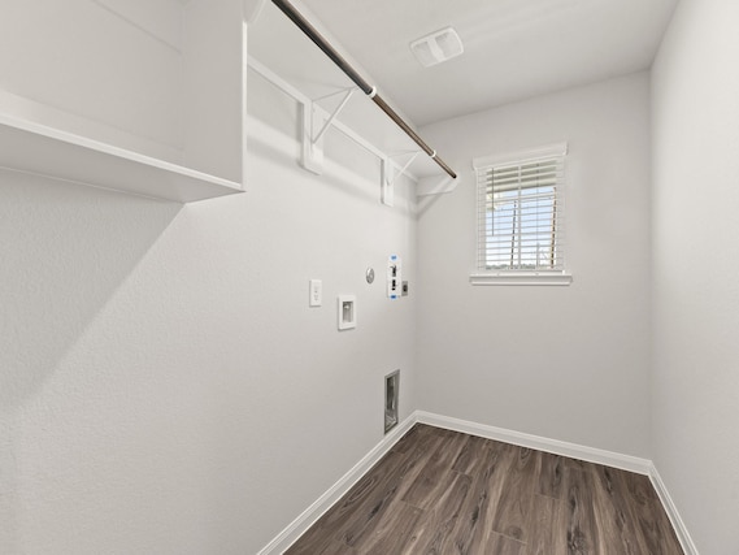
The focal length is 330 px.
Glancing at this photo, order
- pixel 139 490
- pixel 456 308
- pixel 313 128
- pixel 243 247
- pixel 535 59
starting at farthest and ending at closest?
1. pixel 456 308
2. pixel 535 59
3. pixel 313 128
4. pixel 243 247
5. pixel 139 490

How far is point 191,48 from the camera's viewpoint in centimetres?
100

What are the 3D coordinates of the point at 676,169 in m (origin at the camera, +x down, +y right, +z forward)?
(-0.53, 1.51, 1.68)

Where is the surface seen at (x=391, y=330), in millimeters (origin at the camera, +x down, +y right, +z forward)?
(389, 158, 2439)

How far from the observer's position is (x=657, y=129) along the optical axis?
196 cm

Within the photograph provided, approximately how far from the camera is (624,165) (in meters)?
2.18

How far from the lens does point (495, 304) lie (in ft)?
8.34

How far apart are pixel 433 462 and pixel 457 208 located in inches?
73.2

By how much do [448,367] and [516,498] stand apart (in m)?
1.01

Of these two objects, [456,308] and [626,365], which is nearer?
[626,365]

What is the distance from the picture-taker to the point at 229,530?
1227mm

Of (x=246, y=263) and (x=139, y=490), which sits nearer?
(x=139, y=490)

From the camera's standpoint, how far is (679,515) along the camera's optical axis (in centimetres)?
158

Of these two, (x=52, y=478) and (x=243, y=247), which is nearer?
(x=52, y=478)

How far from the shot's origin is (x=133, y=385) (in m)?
0.93

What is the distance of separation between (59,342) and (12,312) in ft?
0.37

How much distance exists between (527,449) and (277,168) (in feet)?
8.13

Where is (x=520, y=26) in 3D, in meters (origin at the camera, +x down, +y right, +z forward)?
(-1.30, 0.78, 1.75)

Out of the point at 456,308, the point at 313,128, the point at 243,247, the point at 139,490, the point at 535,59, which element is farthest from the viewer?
the point at 456,308

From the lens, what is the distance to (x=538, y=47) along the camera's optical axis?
75.1 inches

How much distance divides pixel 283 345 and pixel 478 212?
1.85m

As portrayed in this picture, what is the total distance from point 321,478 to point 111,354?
1.26 metres

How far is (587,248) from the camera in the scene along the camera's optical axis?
227 cm
